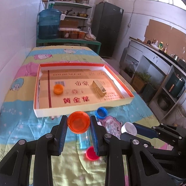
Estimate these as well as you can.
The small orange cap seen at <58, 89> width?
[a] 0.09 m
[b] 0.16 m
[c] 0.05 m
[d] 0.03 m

d

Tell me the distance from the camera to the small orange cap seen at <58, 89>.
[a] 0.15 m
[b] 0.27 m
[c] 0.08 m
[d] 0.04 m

b

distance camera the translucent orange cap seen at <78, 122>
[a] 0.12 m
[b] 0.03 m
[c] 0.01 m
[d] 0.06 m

a

